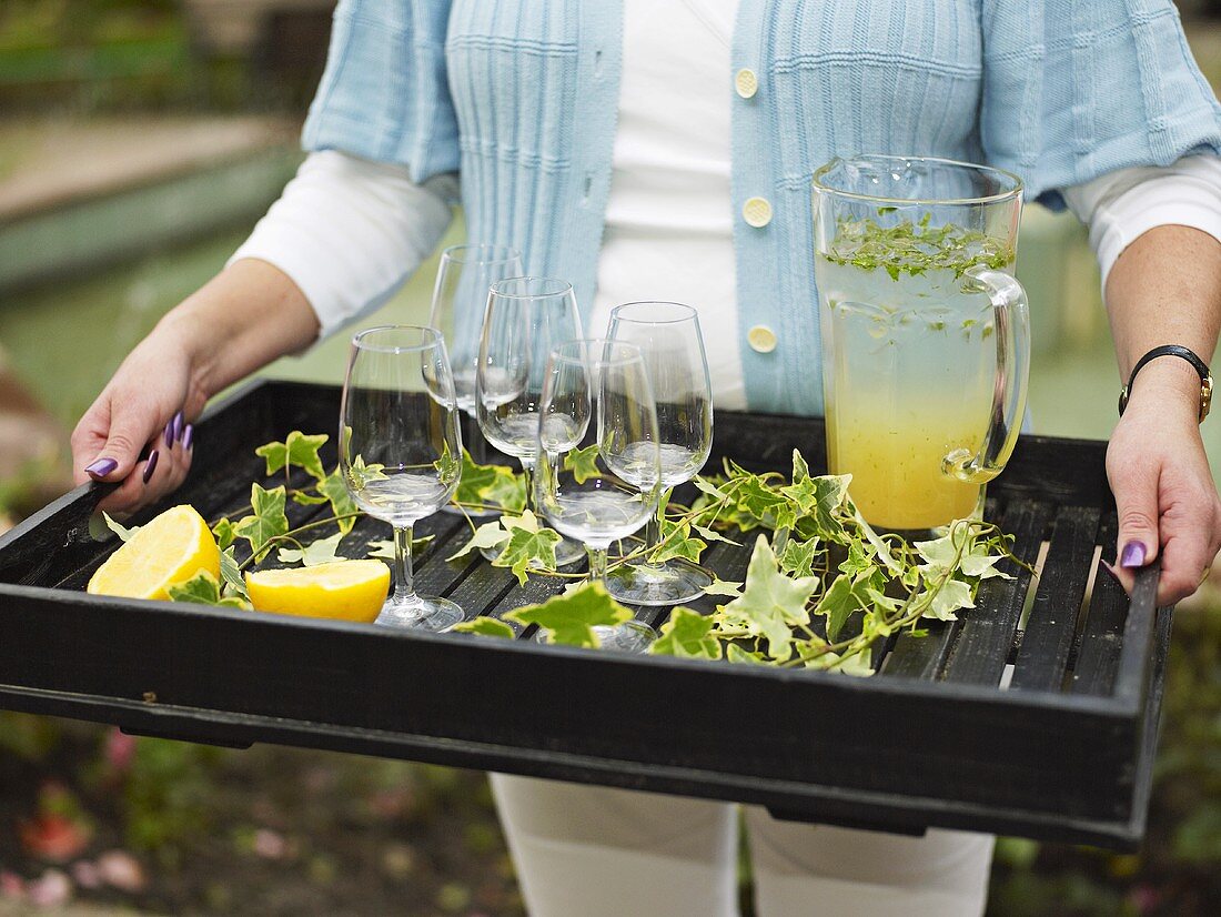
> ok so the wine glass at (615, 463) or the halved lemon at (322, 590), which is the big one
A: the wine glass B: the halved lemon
A
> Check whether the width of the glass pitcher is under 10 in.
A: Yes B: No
A
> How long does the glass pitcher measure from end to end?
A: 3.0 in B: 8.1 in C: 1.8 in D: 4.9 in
B
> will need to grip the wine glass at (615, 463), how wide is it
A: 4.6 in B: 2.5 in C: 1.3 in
B
